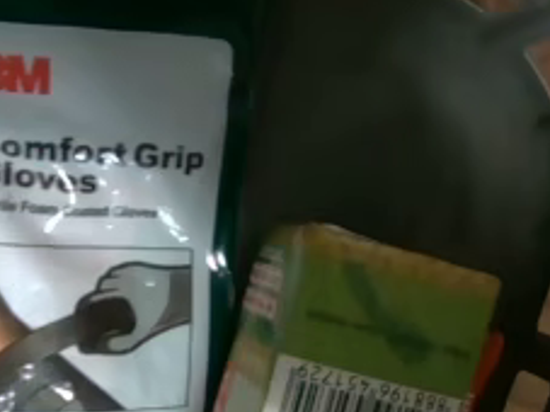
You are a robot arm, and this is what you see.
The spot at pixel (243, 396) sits 6.3 inches from the camera.
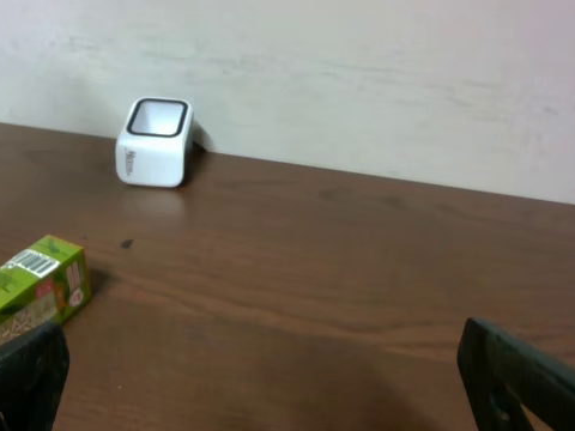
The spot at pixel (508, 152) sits 22.3 inches from the camera.
